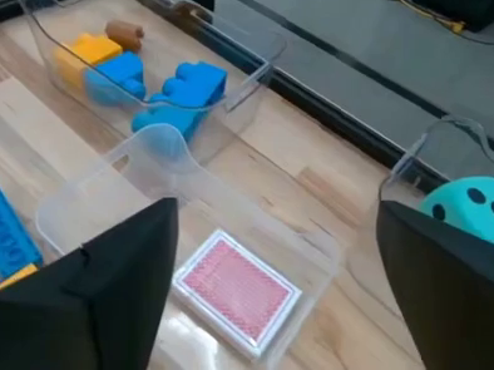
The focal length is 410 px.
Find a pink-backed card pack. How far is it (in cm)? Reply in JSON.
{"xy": [233, 284], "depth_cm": 35.9}
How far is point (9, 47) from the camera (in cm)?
51.9
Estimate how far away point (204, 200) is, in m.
0.414
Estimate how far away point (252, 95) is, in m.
0.435
